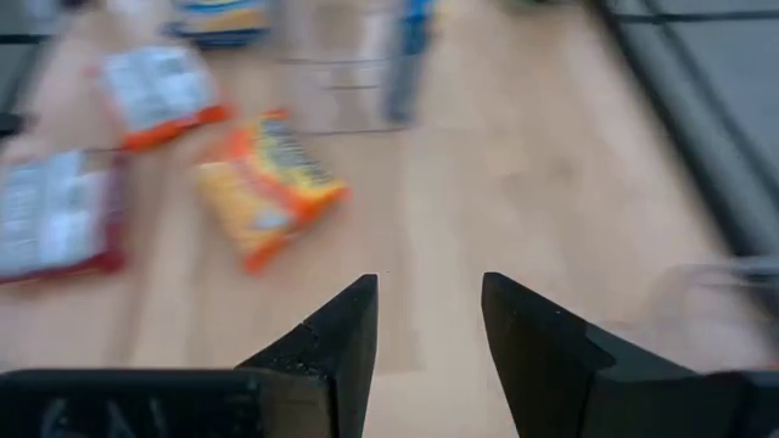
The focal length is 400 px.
How far does the packet at (63, 195) lie from the point of view of this shot? Give it in centimeters. A rough figure will do. Leave out the unit.
34

Does the packet at (63, 195) appear on the left or right relative to the tool tip?
left

